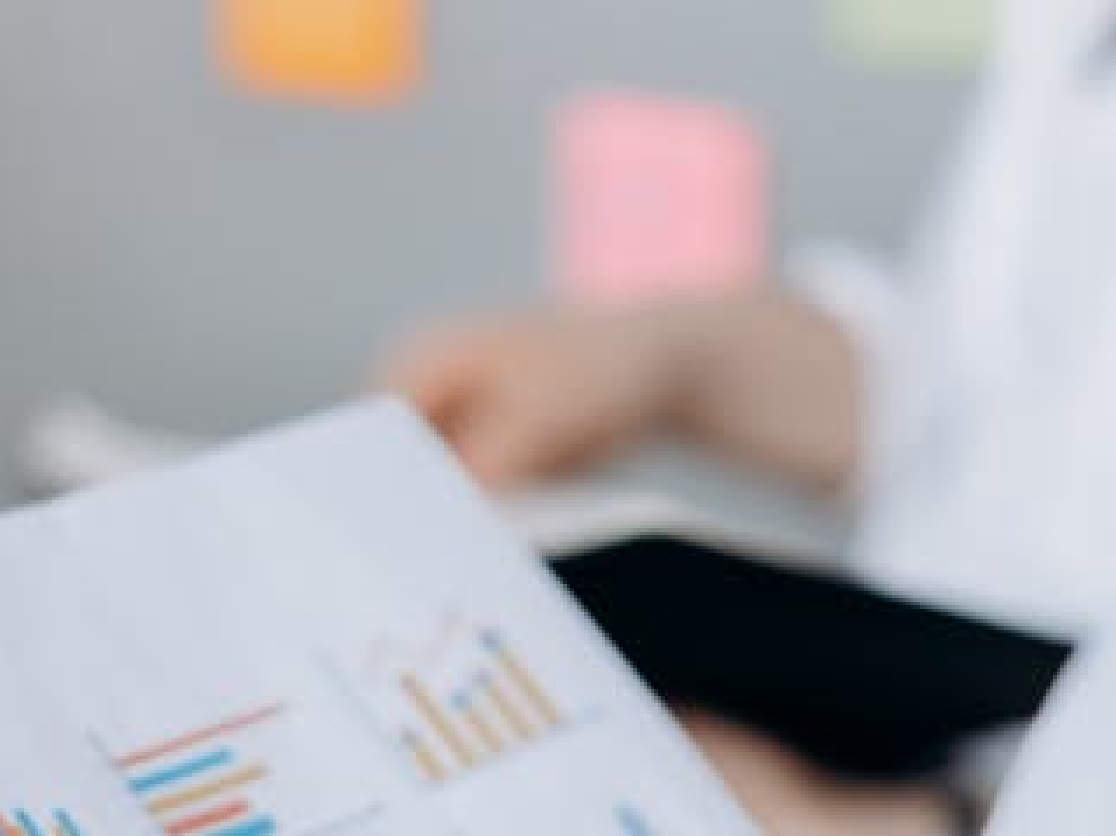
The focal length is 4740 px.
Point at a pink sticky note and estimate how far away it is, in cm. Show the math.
Pixel: (655, 197)
Edge pixels: (554, 197), (767, 194)
Apparent size = sqrt((767 - 554)**2 + (197 - 194)**2) = 213 px
Actual size ~ 7.3 cm
Depth = focal length * actual size / apparent size = 4740 * 7.3 / 213 = 162.5 cm
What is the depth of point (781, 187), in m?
1.606
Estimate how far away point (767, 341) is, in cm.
141.0
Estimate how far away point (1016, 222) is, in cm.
131.5
